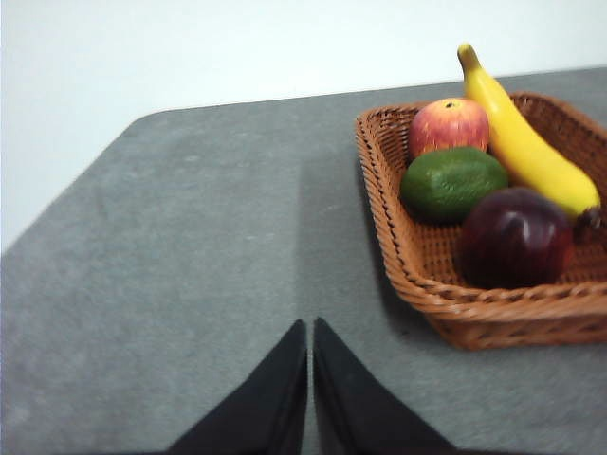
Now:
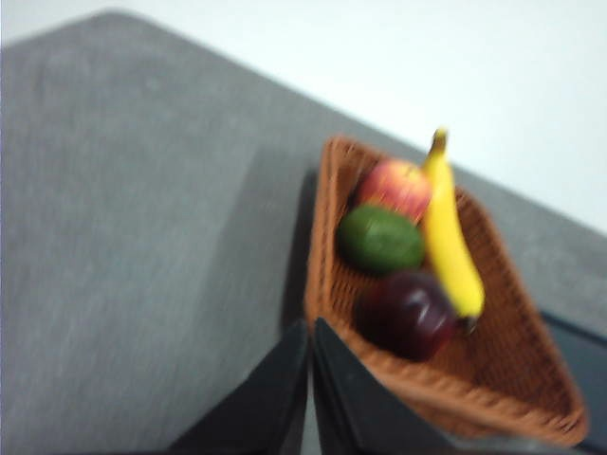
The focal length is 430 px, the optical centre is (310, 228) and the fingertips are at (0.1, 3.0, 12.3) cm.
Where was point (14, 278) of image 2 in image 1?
[129, 369]
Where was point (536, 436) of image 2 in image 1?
out of view
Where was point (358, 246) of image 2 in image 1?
[429, 199]
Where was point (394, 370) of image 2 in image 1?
[515, 298]
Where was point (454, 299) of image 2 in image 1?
[562, 201]
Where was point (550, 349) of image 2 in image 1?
out of view
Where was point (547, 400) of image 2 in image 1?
out of view
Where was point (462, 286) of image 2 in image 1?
[563, 184]
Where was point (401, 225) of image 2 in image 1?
[466, 156]
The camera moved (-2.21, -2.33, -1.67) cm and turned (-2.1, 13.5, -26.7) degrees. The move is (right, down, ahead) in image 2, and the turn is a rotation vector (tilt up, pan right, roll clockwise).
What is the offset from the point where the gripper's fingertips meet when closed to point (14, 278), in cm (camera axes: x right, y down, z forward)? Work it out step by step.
Same point in image 1: (129, 369)
Lens distortion: small
Without the rotation = (129, 369) rotated by (2.1, -13.5, 26.7) degrees = (-51, 237)
Parallax in x = -51 − 14 = -65 px
Pixels from centre = -51 − 310 = -361 px
Depth = (focal length × move right − pixels from centre × move ahead) / parallax = (430 × (-2.21) − (-361) × (-1.67)) / (-65) = (-950.3 − 602.87) / (-65) = -1553.17 / (-65) = 23.9 cm
Right of the camera = (x − centre x) × depth / focal length = (14 − 310) × 23.9 / 430 = -16.5 cm
Down from the camera = (y − centre y) × depth / focal length = (278 − 228) × 23.9 / 430 = 2.8 cm
From the fingertips = (right, down, depth) − fingertips = (-16.5, 2.8, 23.9) − (0.1, 3.0, 12.3) = (-16.6, -0.2, 11.6) cm
Between the fingers? no
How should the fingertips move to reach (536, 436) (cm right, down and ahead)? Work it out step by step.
Same point in image 1: out of view, so can't triangulate
Depth ≈ 24.5 cm
Right of the camera = (x − centre x) × depth / focal length = (536 − 310) × 24.5 / 430 = 12.9 cm
Down from the camera = (y − centre y) × depth / focal length = (436 − 228) × 24.5 / 430 = 11.9 cm
From the fingertips = (right, down, depth) − fingertips = (12.9, 11.9, 24.5) − (0.1, 3.0, 12.3) = (12.8, 8.9, 12.2) cm
Between the fingers? no
